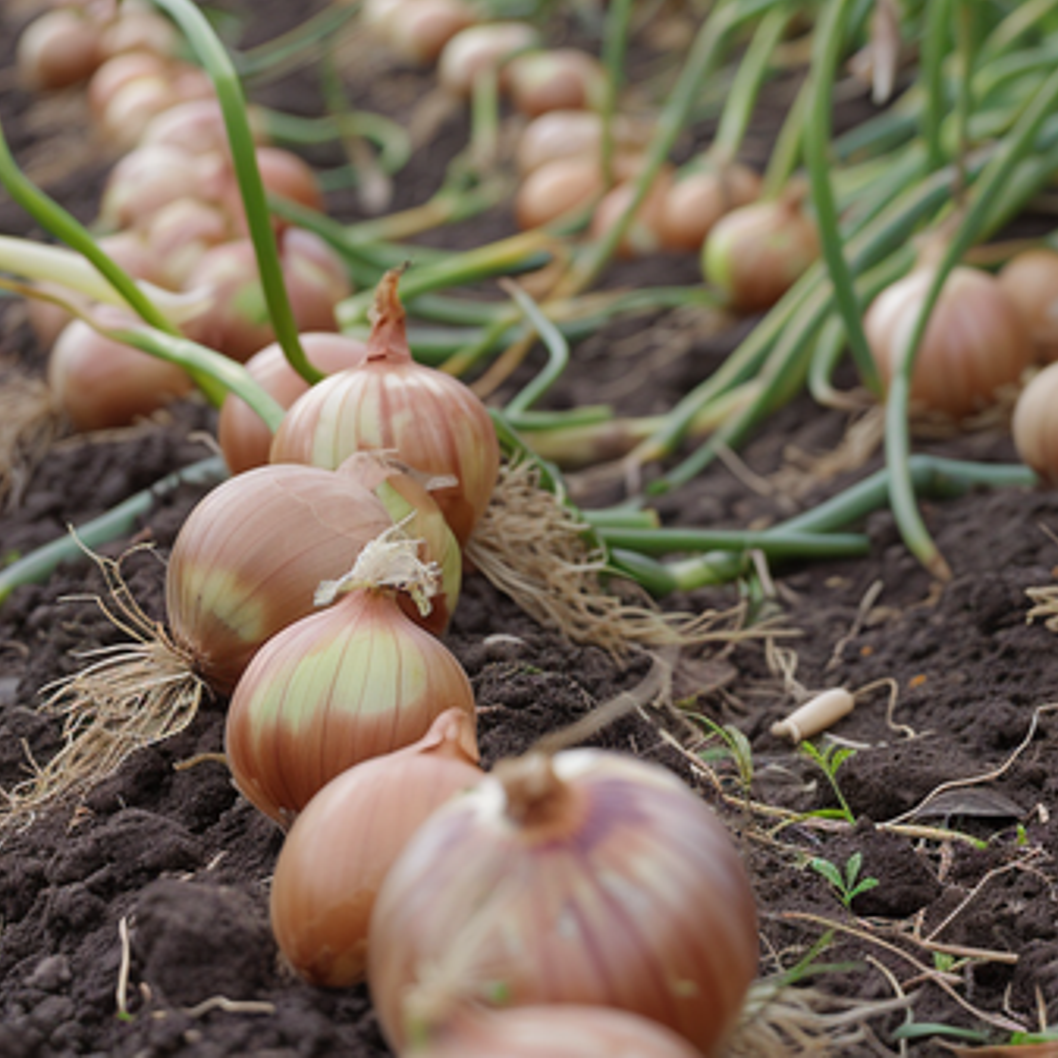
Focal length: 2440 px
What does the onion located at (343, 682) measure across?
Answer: I'd put it at 80mm.
